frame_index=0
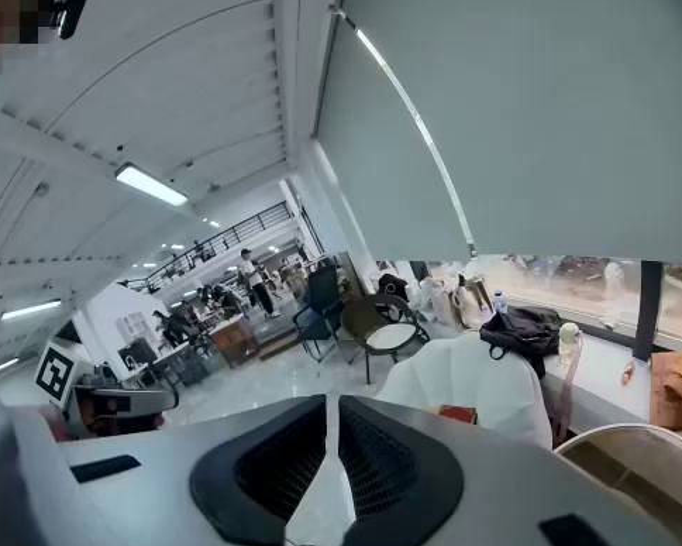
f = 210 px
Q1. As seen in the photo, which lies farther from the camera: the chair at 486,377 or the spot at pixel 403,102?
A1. The spot at pixel 403,102

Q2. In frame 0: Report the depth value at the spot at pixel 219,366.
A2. 339 cm

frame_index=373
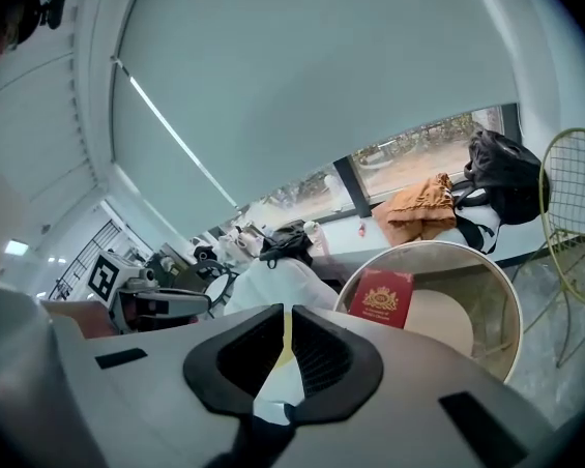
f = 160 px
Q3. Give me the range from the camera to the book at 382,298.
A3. 42 cm

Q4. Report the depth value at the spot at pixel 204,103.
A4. 63 cm

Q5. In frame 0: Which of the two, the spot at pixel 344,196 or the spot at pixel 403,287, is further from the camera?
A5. The spot at pixel 344,196

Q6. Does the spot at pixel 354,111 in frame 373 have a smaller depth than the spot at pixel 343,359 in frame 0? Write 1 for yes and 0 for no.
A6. 1

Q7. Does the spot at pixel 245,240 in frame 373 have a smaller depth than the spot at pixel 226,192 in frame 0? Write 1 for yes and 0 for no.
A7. 1

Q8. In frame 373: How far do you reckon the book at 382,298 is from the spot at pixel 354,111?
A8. 68 cm

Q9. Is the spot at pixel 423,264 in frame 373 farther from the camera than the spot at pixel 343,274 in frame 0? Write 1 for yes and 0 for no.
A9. 0

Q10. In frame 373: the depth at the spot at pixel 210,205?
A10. 129 cm

